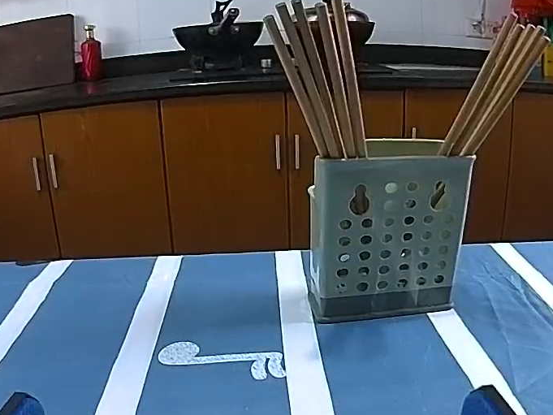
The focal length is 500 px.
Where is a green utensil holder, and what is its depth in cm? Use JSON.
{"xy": [388, 215], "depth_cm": 39.3}
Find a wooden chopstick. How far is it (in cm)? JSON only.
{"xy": [280, 46], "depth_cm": 30.7}
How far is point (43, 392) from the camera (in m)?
0.343
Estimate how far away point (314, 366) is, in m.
0.372
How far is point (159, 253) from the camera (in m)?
1.626
